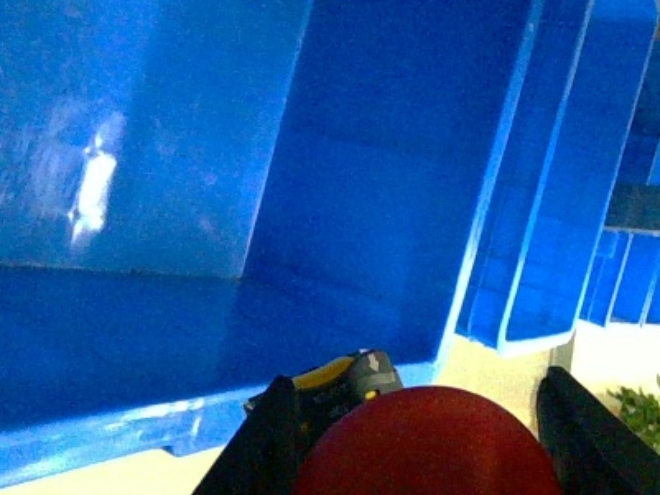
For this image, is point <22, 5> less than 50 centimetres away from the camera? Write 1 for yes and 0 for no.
1
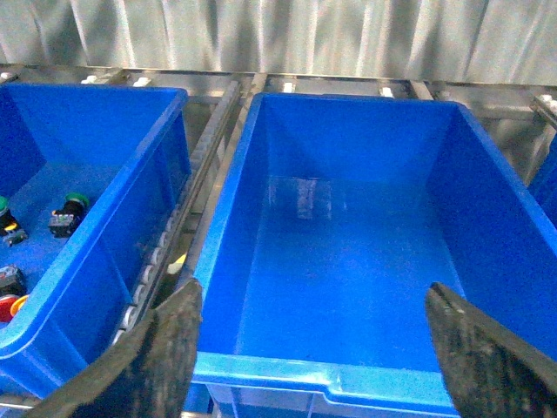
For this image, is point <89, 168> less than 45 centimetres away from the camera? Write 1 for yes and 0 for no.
0
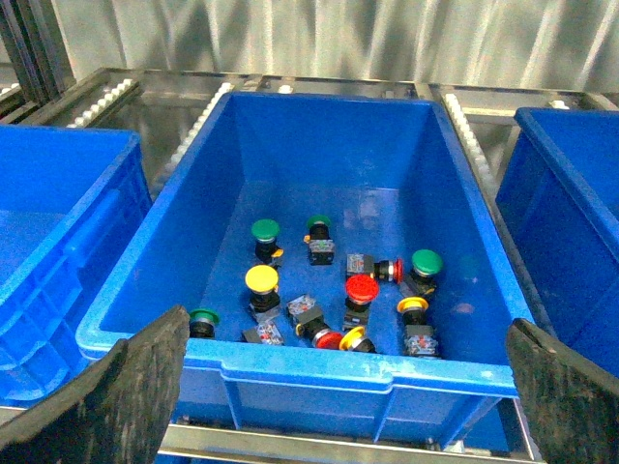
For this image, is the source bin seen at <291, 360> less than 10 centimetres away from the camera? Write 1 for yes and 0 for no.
0
